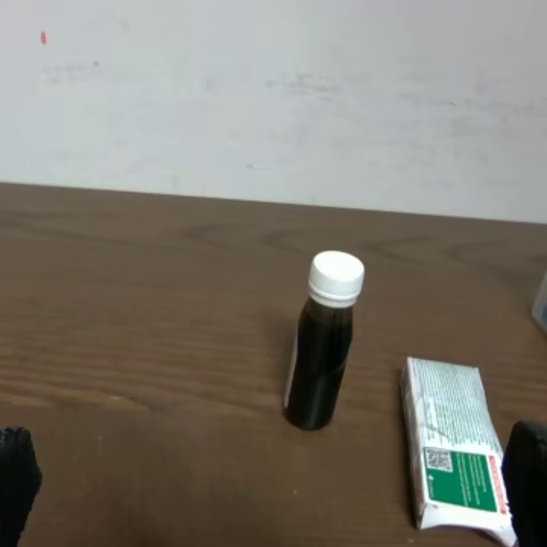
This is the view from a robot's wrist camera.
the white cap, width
2.8 centimetres.

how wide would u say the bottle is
3.2 centimetres.

